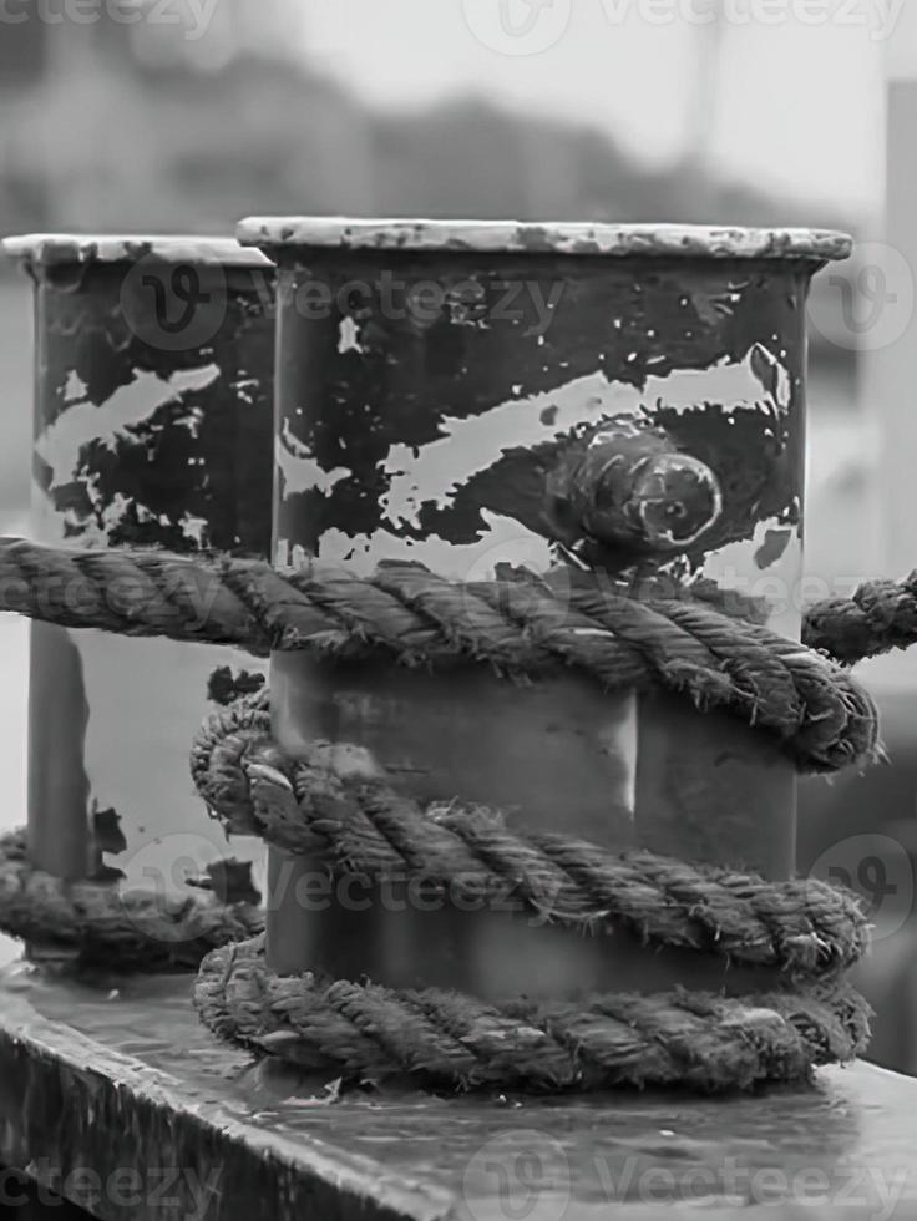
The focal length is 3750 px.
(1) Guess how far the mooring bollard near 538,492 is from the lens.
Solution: 147 centimeters
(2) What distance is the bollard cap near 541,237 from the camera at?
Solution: 145 centimeters
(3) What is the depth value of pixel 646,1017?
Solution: 146 centimeters
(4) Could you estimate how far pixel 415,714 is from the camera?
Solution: 147 centimeters
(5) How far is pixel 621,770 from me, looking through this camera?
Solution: 147 centimeters
